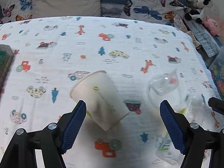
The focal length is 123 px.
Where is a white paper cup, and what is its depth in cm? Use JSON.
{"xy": [101, 100], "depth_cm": 17.2}
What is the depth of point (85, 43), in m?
0.315
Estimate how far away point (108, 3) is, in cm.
98.3
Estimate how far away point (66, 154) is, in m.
0.154
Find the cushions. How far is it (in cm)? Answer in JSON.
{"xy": [152, 1], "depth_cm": 92.9}
